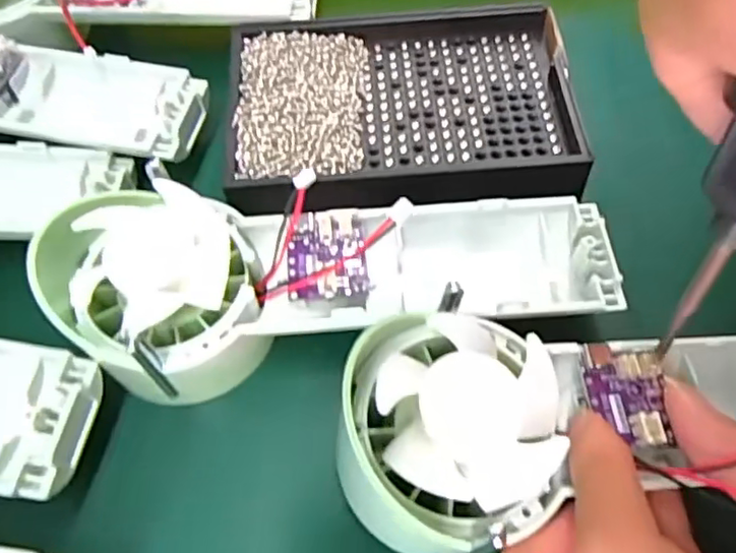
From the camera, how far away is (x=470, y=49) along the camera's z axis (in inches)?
10.70

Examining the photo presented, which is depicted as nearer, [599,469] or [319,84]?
[599,469]

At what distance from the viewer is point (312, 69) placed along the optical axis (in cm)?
25.7

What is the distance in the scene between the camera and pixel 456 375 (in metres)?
0.16

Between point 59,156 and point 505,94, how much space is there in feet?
0.59

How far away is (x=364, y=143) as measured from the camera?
24.7 cm

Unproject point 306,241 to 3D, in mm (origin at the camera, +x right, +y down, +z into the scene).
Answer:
(-20, -12, 207)

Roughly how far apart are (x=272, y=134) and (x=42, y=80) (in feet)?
0.34

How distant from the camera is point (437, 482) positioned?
0.471 ft

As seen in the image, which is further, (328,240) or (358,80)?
(358,80)

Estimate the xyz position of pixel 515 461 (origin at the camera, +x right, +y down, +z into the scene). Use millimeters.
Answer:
(36, 45, 152)

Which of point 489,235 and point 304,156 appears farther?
point 304,156

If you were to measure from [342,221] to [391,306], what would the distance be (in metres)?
0.03

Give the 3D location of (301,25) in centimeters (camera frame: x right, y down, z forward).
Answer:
(-2.9, -10.8, 26.8)

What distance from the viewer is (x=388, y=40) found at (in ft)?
0.90

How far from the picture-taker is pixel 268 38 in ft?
0.87

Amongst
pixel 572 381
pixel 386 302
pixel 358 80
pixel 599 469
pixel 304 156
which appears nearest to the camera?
pixel 599 469

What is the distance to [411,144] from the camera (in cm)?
24.6

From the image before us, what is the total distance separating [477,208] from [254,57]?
11.9cm

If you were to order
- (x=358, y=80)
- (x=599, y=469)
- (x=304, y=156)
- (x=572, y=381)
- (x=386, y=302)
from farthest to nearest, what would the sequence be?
(x=358, y=80) > (x=304, y=156) > (x=386, y=302) > (x=572, y=381) > (x=599, y=469)

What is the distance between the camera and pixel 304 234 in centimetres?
20.8

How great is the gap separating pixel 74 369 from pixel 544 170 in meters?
0.17

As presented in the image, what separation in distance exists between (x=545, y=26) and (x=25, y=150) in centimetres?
22.1
